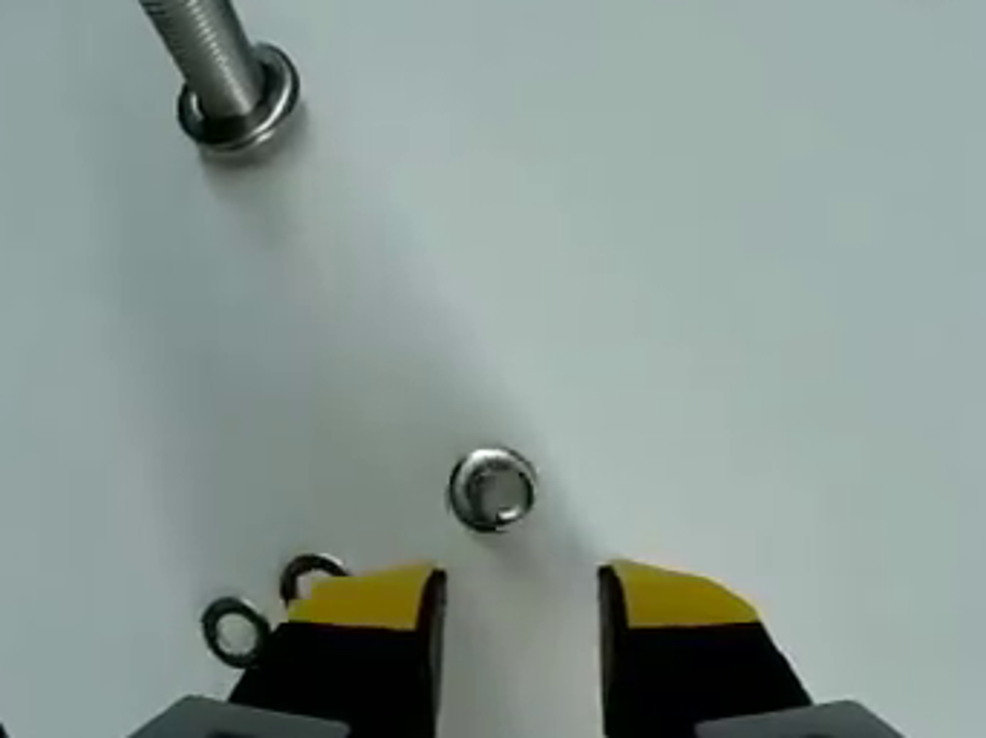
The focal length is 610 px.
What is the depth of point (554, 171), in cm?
16.8
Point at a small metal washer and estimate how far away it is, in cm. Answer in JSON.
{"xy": [491, 479], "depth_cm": 14.2}
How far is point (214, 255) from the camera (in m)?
0.16
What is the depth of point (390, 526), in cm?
13.8
